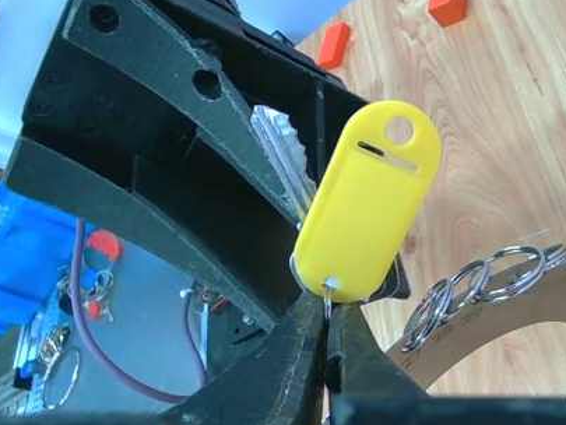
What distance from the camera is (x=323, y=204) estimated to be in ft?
0.438

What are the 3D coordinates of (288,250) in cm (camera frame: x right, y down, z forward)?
(0.3, 1.3, 20.3)

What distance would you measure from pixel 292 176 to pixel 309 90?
0.148 ft

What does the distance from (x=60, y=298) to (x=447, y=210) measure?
2.116 ft

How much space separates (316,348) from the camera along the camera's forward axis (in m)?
0.109

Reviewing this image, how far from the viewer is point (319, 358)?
10.8 cm

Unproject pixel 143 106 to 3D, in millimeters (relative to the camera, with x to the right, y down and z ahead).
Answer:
(-44, -34, 201)

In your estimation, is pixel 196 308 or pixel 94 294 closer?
pixel 196 308

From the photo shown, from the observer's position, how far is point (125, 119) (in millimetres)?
202

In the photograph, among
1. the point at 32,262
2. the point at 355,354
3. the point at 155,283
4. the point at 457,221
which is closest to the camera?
the point at 355,354

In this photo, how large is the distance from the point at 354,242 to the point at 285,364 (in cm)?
4.3

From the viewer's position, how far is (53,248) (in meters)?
0.915

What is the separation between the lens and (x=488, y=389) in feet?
1.207

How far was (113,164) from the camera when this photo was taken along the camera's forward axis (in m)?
0.202

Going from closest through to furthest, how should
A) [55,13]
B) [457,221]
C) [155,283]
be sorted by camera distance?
[55,13], [457,221], [155,283]

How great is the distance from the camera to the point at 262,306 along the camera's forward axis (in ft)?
0.594

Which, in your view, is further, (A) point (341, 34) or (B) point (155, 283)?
(B) point (155, 283)

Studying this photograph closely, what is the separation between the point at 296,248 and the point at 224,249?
55 mm

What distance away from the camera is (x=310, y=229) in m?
0.136

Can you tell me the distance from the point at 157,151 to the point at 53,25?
0.159 feet

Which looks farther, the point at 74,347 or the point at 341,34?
the point at 74,347

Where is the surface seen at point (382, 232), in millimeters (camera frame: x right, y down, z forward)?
(23, 5, 133)

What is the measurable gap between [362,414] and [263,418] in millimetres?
45
